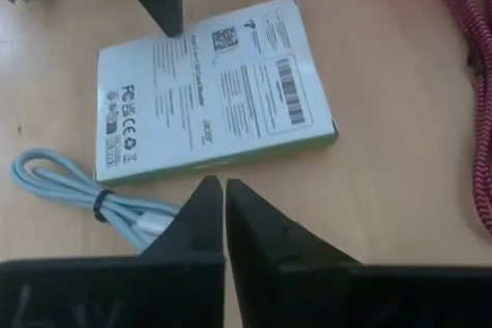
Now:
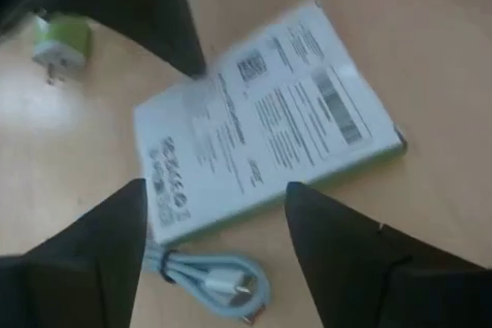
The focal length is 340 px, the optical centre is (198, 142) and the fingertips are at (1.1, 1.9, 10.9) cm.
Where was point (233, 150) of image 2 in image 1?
[191, 109]
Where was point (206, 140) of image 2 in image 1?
[167, 95]
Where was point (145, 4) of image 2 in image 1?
out of view
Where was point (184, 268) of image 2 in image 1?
[118, 208]
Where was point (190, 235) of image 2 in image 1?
[131, 178]
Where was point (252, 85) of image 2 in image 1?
[221, 55]
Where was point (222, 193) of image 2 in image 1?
[171, 145]
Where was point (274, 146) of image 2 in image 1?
[229, 114]
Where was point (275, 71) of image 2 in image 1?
[245, 49]
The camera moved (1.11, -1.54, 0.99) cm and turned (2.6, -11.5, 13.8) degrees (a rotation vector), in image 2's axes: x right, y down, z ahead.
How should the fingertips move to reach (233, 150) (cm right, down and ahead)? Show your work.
In image 1: (191, 109)
Lens distortion: small
Without the rotation = (191, 109) rotated by (-2.6, 11.5, -13.8) degrees = (253, 118)
Disparity in y = 118 - 150 = -32 px
Pixels from centre = 118 - 142 = -24 px
Depth = (focal length × move down - pixels from centre × move ahead) / disparity = (340 × (-1.54) - (-24) × 0.99) / (-32) = (-523.6 - (-23.76)) / (-32) = -499.84 / (-32) = 15.6 cm
Right of the camera = (x - centre x) × depth / focal length = (233 - 198) × 15.6 / 340 = 1.6 cm
Down from the camera = (y - centre y) × depth / focal length = (150 - 142) × 15.6 / 340 = 0.4 cm
From the fingertips = (right, down, depth) - fingertips = (1.6, 0.4, 15.6) - (1.1, 1.9, 10.9) = (0.5, -1.5, 4.7) cm
Would closing now pinch that exact spot? no
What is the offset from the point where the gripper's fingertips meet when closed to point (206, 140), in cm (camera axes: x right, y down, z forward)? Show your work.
In image 1: (167, 95)
Lens distortion: small
Without the rotation = (167, 95) rotated by (-2.6, 11.5, -13.8) degrees = (226, 111)
Disparity in y = 111 - 140 = -29 px
Pixels from centre = 111 - 142 = -31 px
Depth = (focal length × move down - pixels from centre × move ahead) / disparity = (340 × (-1.54) - (-31) × 0.99) / (-29) = (-523.6 - (-30.69)) / (-29) = -492.91 / (-29) = 17.0 cm
Right of the camera = (x - centre x) × depth / focal length = (206 - 198) × 17.0 / 340 = 0.4 cm
Down from the camera = (y - centre y) × depth / focal length = (140 - 142) × 17.0 / 340 = -0.1 cm
From the fingertips = (right, down, depth) - fingertips = (0.4, -0.1, 17.0) - (1.1, 1.9, 10.9) = (-0.7, -2.0, 6.1) cm
Would closing now pinch that exact spot? no
